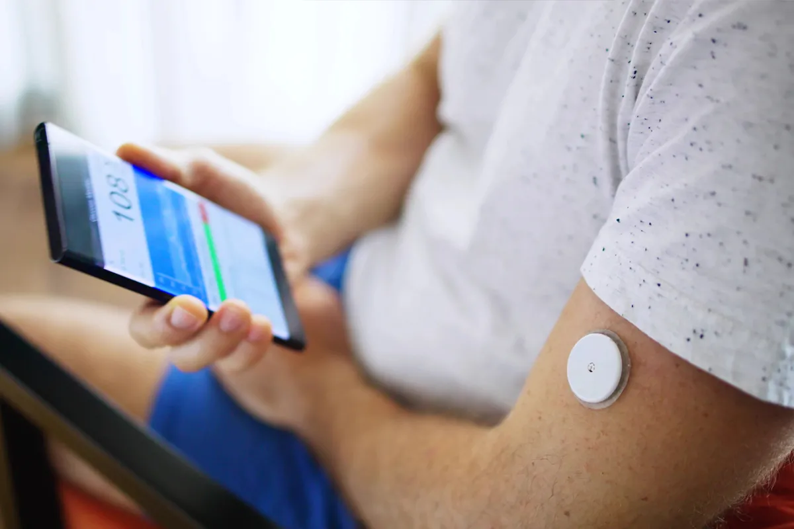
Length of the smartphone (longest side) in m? 0.145 m
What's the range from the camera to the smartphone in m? 0.384 m
